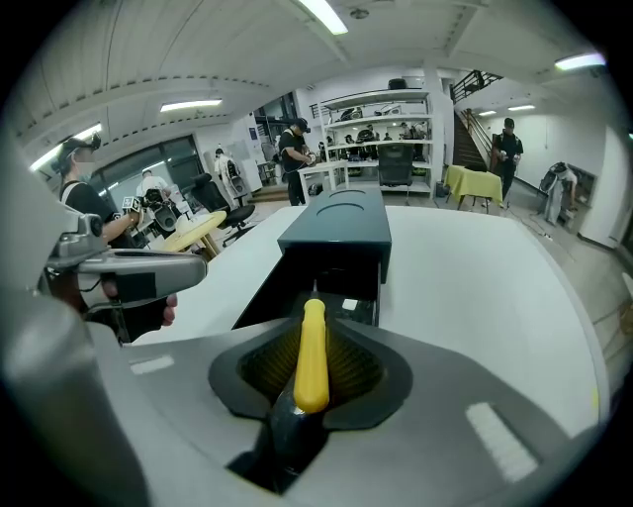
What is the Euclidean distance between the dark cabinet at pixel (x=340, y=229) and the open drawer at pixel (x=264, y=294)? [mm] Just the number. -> 128
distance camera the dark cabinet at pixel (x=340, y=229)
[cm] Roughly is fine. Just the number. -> 20
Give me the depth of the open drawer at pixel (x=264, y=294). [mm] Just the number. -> 171
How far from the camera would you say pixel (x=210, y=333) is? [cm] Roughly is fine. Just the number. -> 18
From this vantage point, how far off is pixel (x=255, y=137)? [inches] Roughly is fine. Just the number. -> 176
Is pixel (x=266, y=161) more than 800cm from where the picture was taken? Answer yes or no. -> no
